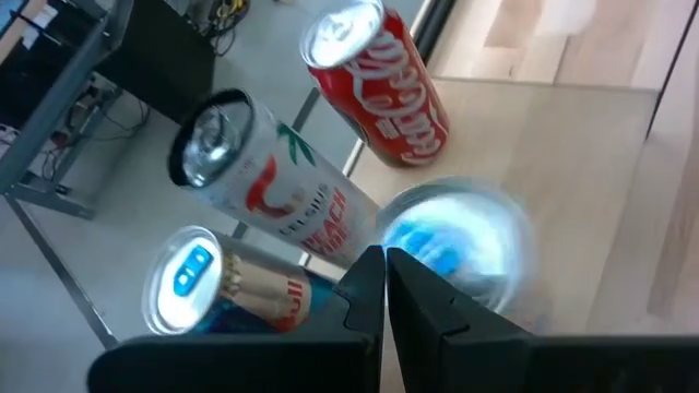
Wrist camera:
point 454,93 or point 606,139 farther away ... Point 454,93
camera depth of point 525,34 ... 13 inches
nearest pick (point 160,73, point 64,214) ... Point 160,73
estimated depth of point 416,354 ... 3 inches
est. distance point 525,34 to point 416,354 ... 14 inches
true distance point 160,73 to point 606,139 ... 82 inches
